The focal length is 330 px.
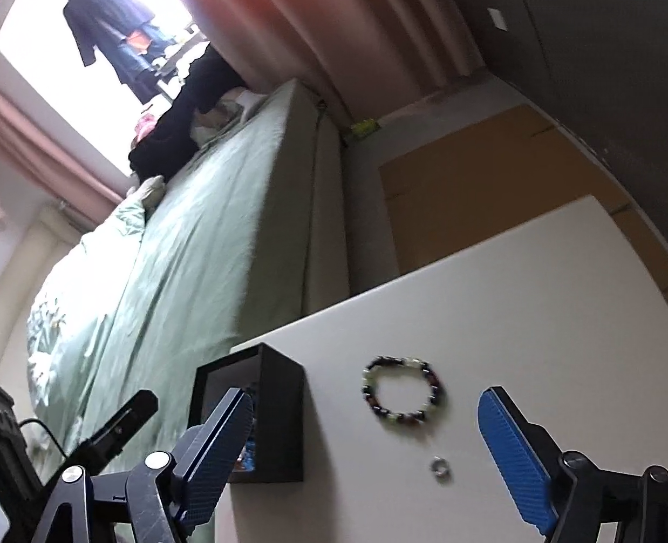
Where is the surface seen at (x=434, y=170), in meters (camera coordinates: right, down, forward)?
(0.345, -0.362, 1.104)

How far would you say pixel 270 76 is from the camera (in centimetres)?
137.4

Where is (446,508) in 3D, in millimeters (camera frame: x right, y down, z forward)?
(73, 157, 171)

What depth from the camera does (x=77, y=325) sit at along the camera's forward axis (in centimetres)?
84.1

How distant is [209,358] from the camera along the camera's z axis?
435mm

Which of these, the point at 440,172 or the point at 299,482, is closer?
the point at 299,482

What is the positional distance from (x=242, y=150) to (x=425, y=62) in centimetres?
93.5

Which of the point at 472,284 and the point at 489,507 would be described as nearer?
the point at 489,507

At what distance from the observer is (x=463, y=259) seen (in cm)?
28.1

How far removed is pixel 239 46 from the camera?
1.234 meters

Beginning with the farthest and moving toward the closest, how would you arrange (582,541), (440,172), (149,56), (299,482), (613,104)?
(149,56)
(440,172)
(613,104)
(299,482)
(582,541)

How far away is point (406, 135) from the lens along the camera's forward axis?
1.351m

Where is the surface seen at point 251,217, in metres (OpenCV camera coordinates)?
(-0.164, -0.107, 0.640)

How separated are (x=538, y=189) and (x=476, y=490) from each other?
87.8 centimetres

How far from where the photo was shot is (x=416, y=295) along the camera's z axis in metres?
0.291

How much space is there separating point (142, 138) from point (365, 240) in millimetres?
1563

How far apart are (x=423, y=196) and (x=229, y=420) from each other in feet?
3.502

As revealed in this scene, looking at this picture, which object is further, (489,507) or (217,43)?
(217,43)

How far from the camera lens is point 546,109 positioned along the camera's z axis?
920mm

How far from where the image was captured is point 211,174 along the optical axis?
1.095 meters

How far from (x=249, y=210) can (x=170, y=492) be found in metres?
0.640

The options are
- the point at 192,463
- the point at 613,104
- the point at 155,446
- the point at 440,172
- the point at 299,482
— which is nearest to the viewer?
the point at 192,463

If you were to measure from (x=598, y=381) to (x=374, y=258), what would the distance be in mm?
873
